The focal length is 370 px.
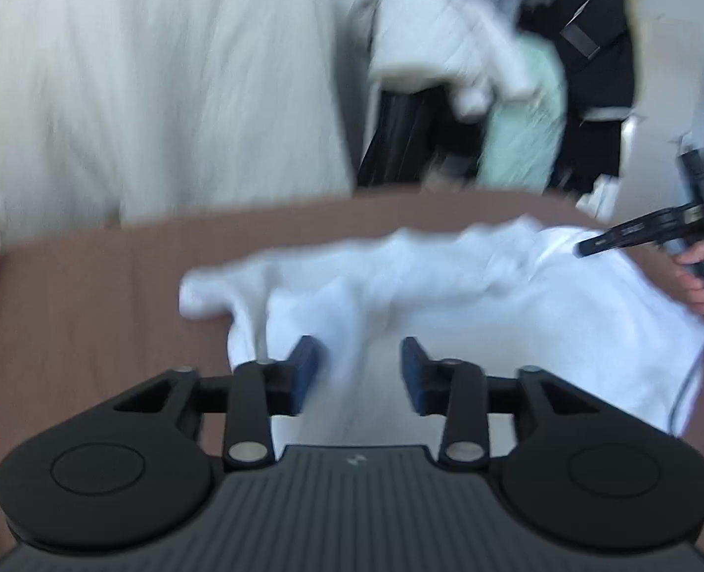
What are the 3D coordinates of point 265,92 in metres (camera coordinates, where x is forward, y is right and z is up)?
(0.609, -0.162, 0.359)

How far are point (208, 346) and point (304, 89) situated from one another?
0.581 m

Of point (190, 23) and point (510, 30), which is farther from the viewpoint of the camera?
point (510, 30)

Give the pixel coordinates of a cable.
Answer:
[679, 398]

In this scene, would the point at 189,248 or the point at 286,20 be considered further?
the point at 286,20

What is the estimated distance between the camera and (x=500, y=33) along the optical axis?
0.752 metres

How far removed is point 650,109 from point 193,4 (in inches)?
117.98

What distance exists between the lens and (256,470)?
0.060 metres

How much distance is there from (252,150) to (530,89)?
0.730m

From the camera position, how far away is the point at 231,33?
0.534 m

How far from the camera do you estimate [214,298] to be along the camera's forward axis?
28.6 centimetres

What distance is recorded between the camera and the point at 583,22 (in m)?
0.925

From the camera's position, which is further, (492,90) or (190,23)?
(492,90)

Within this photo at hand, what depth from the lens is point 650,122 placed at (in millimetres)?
1897

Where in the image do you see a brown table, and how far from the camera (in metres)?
(103, 300), 0.282 metres

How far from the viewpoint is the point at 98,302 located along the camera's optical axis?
280 millimetres

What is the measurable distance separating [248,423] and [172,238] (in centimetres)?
39.0

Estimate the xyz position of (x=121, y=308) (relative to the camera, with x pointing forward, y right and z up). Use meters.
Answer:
(0.278, -0.201, -0.022)

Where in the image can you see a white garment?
(449, 295)

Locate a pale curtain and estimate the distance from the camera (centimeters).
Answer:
(152, 77), 46.2 centimeters

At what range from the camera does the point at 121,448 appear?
0.057 meters
